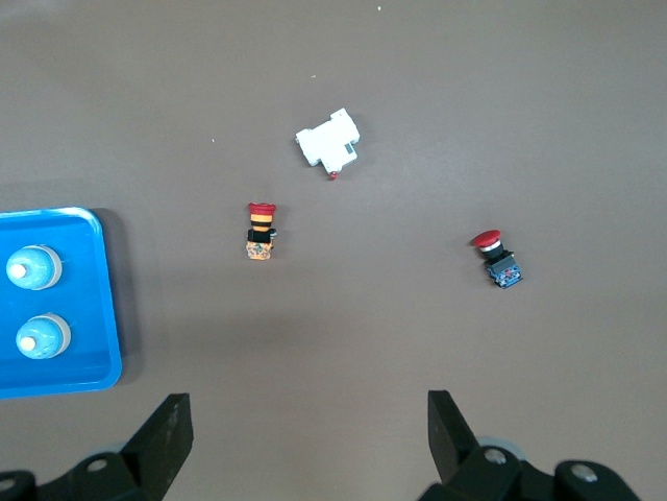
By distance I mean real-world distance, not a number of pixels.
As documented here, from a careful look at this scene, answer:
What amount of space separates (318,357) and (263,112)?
14.19 inches

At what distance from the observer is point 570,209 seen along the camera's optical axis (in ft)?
1.877

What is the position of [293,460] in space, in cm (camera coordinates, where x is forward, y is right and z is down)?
(61.3, -6.5, 31.9)

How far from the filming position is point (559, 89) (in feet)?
1.824

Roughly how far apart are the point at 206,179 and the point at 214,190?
0.062ft

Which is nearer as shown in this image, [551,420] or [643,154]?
[643,154]

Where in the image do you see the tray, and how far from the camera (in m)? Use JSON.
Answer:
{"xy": [100, 302], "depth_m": 0.588}

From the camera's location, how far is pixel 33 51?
0.554m

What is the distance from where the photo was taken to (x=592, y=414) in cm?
60.3

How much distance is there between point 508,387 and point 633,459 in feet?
0.740

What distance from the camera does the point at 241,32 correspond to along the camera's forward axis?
0.551 m

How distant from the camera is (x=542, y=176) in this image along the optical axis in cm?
56.8

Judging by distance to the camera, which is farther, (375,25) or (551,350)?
(551,350)

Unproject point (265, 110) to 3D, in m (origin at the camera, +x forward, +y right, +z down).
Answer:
(0.562, -0.099, -0.198)

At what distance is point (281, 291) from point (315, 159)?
19.5cm

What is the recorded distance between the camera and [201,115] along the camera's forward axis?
562 mm

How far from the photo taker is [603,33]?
0.548m
